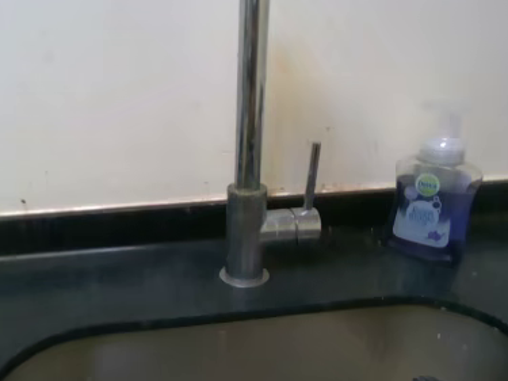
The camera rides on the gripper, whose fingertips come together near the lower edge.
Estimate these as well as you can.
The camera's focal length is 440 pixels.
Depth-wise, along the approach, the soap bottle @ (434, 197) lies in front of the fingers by 27.9 cm.
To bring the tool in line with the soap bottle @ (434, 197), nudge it right.
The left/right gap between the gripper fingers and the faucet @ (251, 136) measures 3.0 cm right.
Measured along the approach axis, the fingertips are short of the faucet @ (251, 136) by 26.2 cm.
